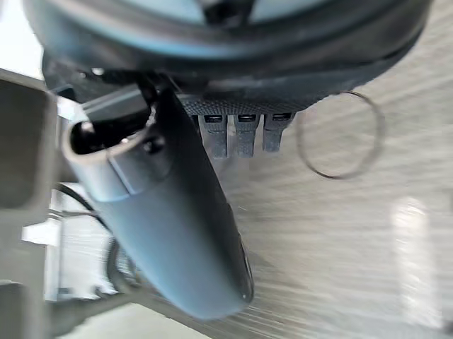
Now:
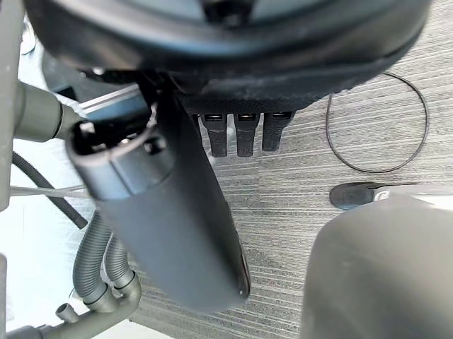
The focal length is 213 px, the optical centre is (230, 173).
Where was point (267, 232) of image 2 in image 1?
[260, 236]
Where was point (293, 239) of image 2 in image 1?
[280, 242]
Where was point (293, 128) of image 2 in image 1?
hidden
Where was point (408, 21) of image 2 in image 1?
on the gripper
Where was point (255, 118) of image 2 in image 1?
on the gripper
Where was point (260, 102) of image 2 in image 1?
on the gripper
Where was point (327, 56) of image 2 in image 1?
on the gripper
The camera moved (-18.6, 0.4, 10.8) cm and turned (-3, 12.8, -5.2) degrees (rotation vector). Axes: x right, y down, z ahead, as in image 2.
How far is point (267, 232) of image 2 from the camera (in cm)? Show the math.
Same point in image 1: (260, 236)
Lens distortion: small
Without the rotation = (260, 236) rotated by (3, -12.8, 5.2) degrees = (207, 224)
Disparity in x = 207 - 267 = -60 px
Pixels from centre = 207 - 230 = -23 px
Depth = (focal length * move right - pixels from centre * move ahead) / disparity = (213 * (-18.6) - (-23) * 10.8) / (-60) = (-3961.8 - (-248.4)) / (-60) = -3713.4 / (-60) = 61.9 cm
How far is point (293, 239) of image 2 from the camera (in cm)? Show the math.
Same point in image 1: (280, 242)
Lens distortion: small
Without the rotation = (280, 242) rotated by (3, -12.8, 5.2) degrees = (226, 230)
Disparity in x = 226 - 293 = -67 px
Pixels from centre = 226 - 230 = -4 px
Depth = (focal length * move right - pixels from centre * move ahead) / disparity = (213 * (-18.6) - (-4) * 10.8) / (-67) = (-3961.8 - (-43.2)) / (-67) = -3918.6 / (-67) = 58.5 cm
